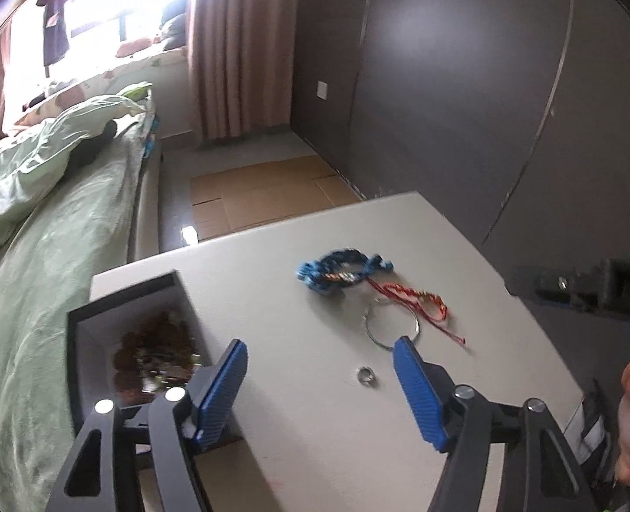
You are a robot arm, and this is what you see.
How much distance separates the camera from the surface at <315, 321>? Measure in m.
The camera is 0.224 meters from the surface at <315, 321>.
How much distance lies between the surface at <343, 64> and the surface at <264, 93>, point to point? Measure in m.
~0.604 meters
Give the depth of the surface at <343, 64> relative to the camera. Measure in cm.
Maybe 94.1 centimeters.
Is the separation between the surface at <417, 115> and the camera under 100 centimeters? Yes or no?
yes
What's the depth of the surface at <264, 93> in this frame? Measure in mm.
That's 1354 millimeters.
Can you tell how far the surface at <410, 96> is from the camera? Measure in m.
The depth is 0.704 meters.
